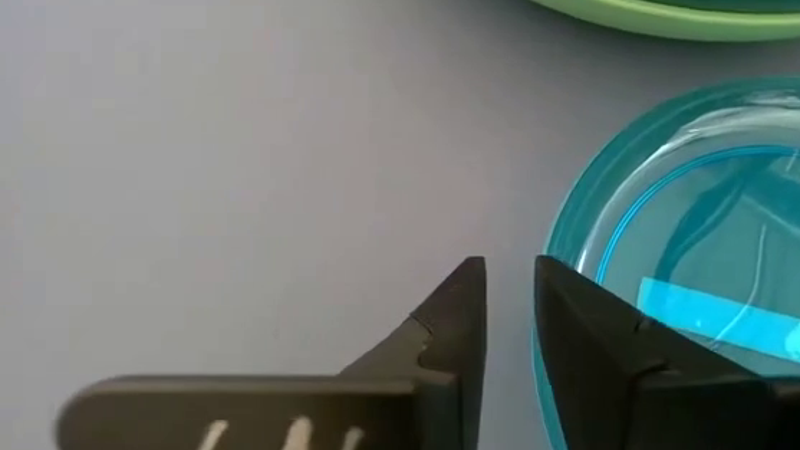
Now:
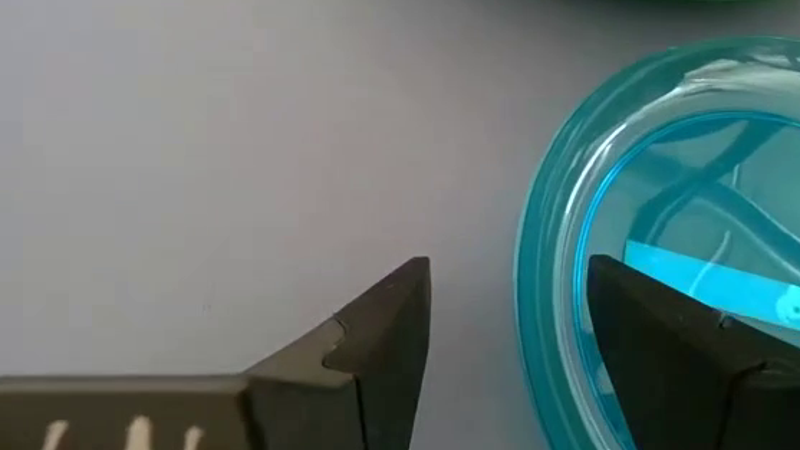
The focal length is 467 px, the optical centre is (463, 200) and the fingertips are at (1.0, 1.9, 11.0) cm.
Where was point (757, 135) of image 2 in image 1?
[783, 171]
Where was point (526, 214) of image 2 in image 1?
[550, 243]
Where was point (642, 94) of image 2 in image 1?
[666, 133]
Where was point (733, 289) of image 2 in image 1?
[743, 325]
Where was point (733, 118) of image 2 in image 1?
[755, 155]
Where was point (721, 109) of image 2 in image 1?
[744, 148]
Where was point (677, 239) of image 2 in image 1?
[692, 276]
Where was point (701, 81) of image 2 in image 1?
[721, 123]
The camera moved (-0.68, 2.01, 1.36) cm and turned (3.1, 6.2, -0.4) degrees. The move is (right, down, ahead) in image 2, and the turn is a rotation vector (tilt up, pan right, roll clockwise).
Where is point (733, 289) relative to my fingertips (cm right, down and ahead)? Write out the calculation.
In image 1: (743, 325)
Lens distortion: small
Without the rotation = (743, 325) rotated by (-3.1, -6.2, 0.4) degrees = (681, 346)
Shift in y = 346 − 289 = 57 px
Pixels from centre = 346 − 200 = 146 px
Depth = (focal length × move down − pixels from centre × move ahead) ÷ shift = (467 × 2.01 − 146 × 1.36) ÷ 57 = (938.67 − 198.56) ÷ 57 = 740.11 ÷ 57 = 13.0 cm
Right of the camera = (x − centre x) × depth ÷ focal length = (733 − 463) × 13.0 ÷ 467 = 7.5 cm
Down from the camera = (y − centre y) × depth ÷ focal length = (289 − 200) × 13.0 ÷ 467 = 2.5 cm
Offset = (right, down, depth) − fingertips = (7.5, 2.5, 13.0) − (1.0, 1.9, 11.0) = (6.5, 0.6, 2.0) cm
If I closed now, would that point be between the fingertips? no
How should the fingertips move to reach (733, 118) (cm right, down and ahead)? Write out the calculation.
In image 1: (755, 155)
Lens distortion: small
Without the rotation = (755, 155) rotated by (-3.1, -6.2, 0.4) degrees = (688, 184)
Shift in y = 184 − 118 = 66 px
Pixels from centre = 184 − 200 = -16 px
Depth = (focal length × move down − pixels from centre × move ahead) ÷ shift = (467 × 2.01 − (-16) × 1.36) ÷ 66 = (938.67 − (-21.76)) ÷ 66 = 960.43 ÷ 66 = 14.6 cm
Right of the camera = (x − centre x) × depth ÷ focal length = (733 − 463) × 14.6 ÷ 467 = 8.4 cm
Down from the camera = (y − centre y) × depth ÷ focal length = (118 − 200) × 14.6 ÷ 467 = -2.6 cm
Offset = (right, down, depth) − fingertips = (8.4, -2.6, 14.6) − (1.0, 1.9, 11.0) = (7.4, -4.5, 3.6) cm
If I closed now, would that point be between the fingertips? no
